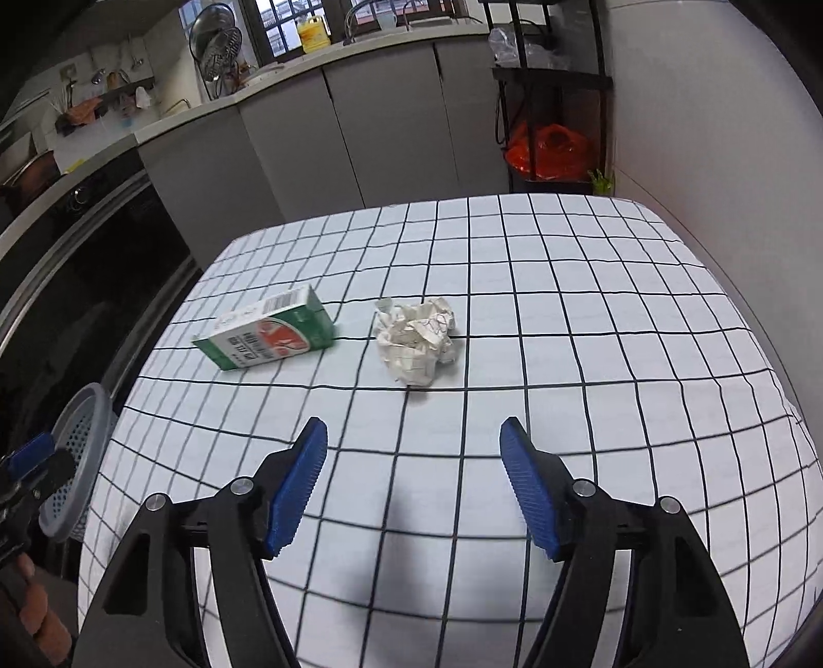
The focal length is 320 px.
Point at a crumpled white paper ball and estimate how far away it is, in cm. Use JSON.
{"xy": [418, 337], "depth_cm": 19.3}
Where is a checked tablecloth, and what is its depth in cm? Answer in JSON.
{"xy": [592, 370], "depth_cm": 19.2}
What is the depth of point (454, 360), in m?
0.22
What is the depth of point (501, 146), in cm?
85.9
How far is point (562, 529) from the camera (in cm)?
6.1
